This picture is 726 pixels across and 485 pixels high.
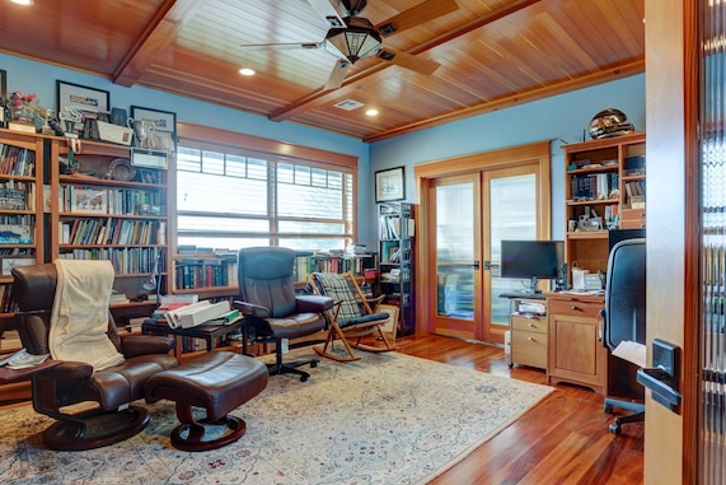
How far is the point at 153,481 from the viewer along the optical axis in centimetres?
181

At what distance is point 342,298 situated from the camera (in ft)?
13.6

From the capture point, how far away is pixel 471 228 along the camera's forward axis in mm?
4927

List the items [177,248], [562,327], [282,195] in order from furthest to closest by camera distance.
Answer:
[282,195]
[177,248]
[562,327]

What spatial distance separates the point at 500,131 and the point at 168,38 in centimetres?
334

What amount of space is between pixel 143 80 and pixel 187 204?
1.19 meters

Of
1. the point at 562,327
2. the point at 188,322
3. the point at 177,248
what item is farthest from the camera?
the point at 177,248

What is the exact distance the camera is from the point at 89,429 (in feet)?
7.62

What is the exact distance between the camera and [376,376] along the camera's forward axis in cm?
338

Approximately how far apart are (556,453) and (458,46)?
2761mm

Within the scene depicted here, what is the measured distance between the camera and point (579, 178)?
3814 mm

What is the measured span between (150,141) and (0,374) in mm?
2349

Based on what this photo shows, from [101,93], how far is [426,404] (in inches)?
148

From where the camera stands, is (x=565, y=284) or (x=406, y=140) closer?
(x=565, y=284)

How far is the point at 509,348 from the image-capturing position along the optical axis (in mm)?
3893

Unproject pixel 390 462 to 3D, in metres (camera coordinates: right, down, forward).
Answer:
(0.14, 1.12, 2.02)

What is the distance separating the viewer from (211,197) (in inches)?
169

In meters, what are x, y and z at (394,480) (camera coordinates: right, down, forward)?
(0.15, 1.12, 1.87)

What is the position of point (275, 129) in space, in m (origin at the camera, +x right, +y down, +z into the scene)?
(-1.05, -1.34, 4.80)

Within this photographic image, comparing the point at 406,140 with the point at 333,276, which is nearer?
the point at 333,276

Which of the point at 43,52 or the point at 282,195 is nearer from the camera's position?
the point at 43,52

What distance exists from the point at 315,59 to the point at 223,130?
1.49 meters

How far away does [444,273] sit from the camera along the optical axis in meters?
5.23
